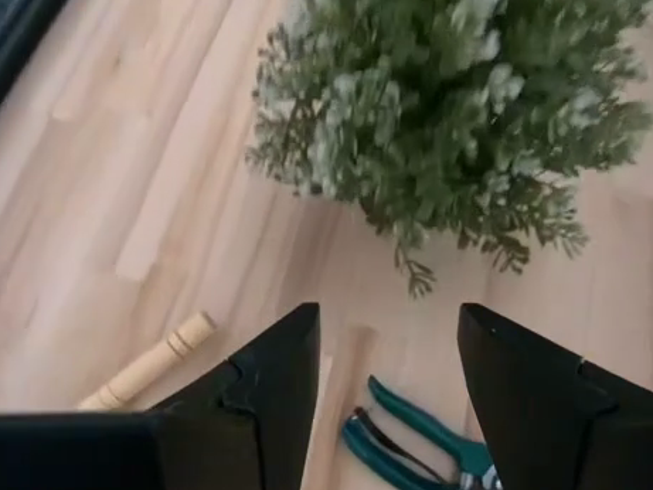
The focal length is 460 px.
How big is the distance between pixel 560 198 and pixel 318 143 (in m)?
0.107

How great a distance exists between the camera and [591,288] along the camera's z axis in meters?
0.325

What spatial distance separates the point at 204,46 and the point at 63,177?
155 millimetres

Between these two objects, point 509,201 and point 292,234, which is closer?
point 509,201

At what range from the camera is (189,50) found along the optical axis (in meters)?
0.387

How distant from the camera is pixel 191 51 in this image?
38.7 centimetres

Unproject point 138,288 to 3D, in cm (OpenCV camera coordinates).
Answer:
(-12.7, 2.9, 31.7)

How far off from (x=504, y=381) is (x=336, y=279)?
245 mm

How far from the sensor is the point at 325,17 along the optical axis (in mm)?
172

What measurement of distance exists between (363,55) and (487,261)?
0.210 meters

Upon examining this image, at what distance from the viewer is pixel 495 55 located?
0.151m

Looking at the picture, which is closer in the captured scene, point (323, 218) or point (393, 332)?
point (393, 332)

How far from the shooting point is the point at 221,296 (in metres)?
0.316

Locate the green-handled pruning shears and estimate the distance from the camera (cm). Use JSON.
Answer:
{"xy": [463, 452], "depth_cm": 27.4}

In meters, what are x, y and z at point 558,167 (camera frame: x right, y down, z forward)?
(0.087, -0.029, 0.167)

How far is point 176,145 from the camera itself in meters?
0.356

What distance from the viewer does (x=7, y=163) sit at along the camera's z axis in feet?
1.135

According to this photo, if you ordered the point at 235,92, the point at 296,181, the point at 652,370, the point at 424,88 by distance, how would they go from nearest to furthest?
1. the point at 424,88
2. the point at 296,181
3. the point at 652,370
4. the point at 235,92
